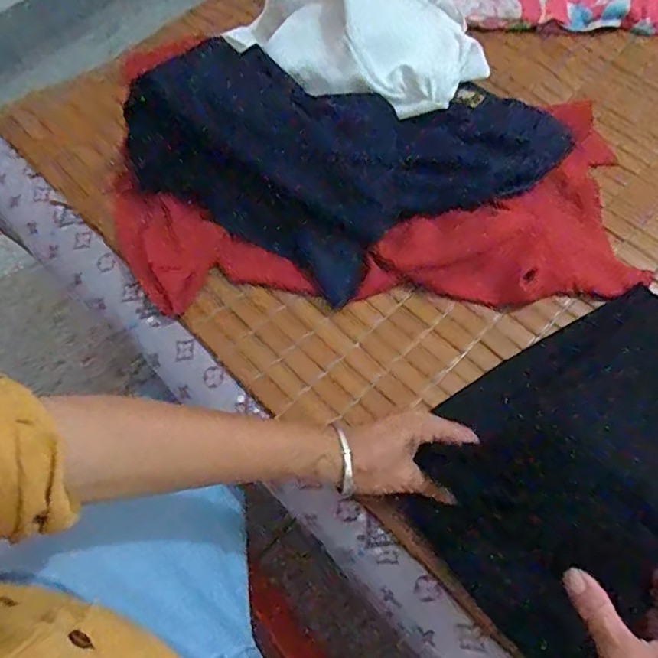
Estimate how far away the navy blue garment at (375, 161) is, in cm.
58.7
